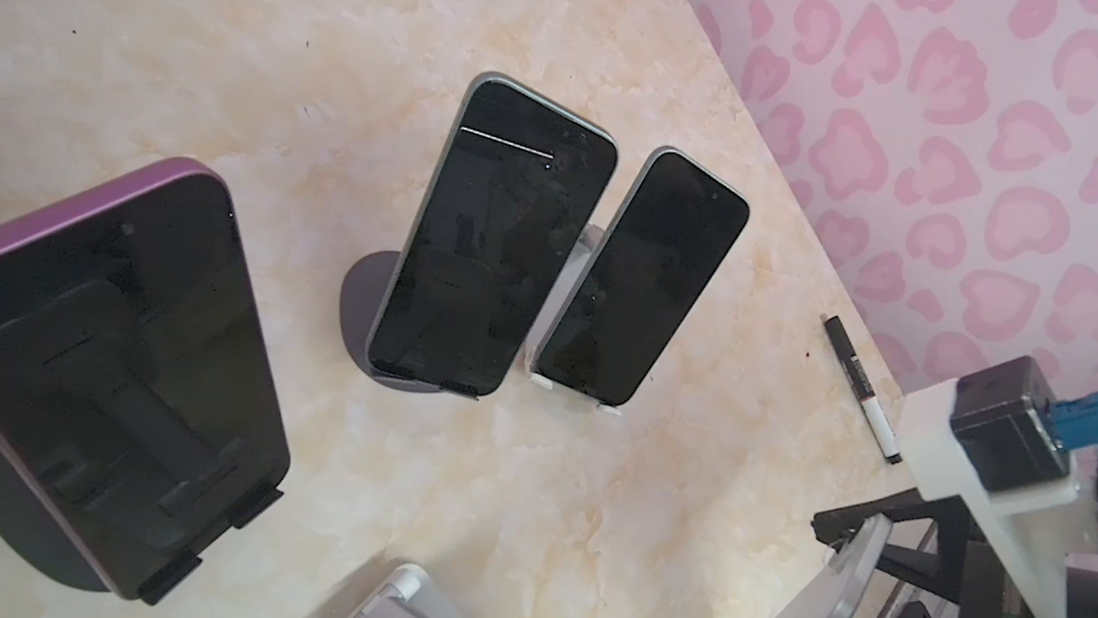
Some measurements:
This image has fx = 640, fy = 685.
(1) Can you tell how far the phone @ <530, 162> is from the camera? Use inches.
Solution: 11.0 in, roughly.
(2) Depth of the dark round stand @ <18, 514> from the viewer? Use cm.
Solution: The depth is 25.0 cm.
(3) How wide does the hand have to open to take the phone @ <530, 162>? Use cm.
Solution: Close to 6.9 cm.
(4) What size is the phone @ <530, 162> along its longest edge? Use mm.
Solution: Best guess, 143 mm.
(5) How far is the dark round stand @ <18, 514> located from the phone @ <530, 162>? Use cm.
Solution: approx 24.0 cm
